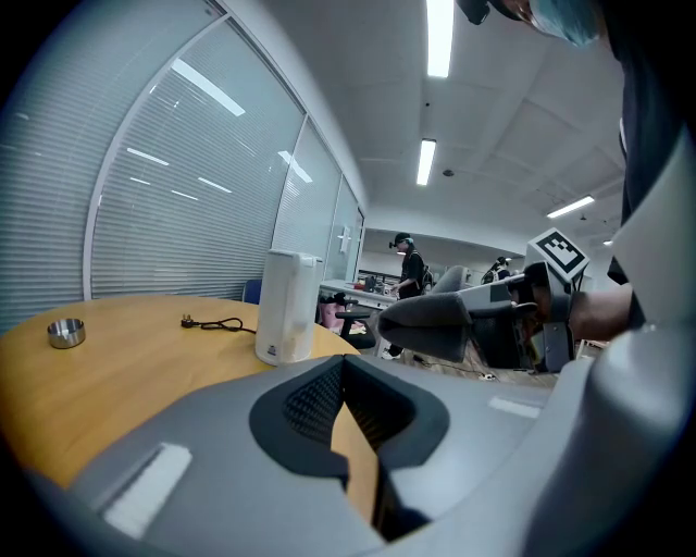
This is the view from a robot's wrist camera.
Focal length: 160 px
Is it the spot at (317,193) or the spot at (385,193) that's farther from the camera?
Answer: spot at (385,193)
Looking at this photo, what's the depth of the spot at (417,202) in m? Roughly is fine. Number only.
Answer: 3.8
I wonder if the spot at (231,283) is further away from the camera than the spot at (392,150).
Answer: no
How far back from the lens is the spot at (293,177) in m? Roughly is fine. Number only.
Answer: 1.2
In this picture, how far from the camera is the spot at (408,128) in m? Roughly is fine. Number only.
Answer: 2.1
